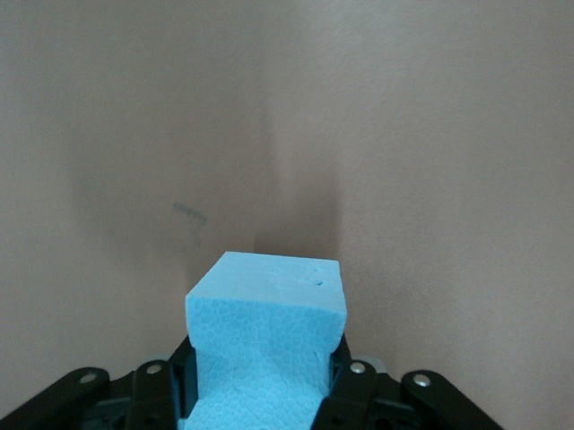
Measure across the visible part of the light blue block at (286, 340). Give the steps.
True span ≈ 5.6 cm
Edge pixels: (191, 340), (339, 340)
Span in pixels = 339 - 191 = 148 px
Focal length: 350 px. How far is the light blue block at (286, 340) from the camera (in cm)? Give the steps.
Distance from the camera = focal length * true span / span in pixels = 350 * 5.6 / 148 = 13.2 cm
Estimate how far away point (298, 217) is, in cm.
18.9
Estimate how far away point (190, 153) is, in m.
0.19
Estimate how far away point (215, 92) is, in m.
0.18
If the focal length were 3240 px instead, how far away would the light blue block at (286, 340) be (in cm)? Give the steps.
Distance from the camera = focal length * true span / span in pixels = 3240 * 5.6 / 148 = 122.6 cm
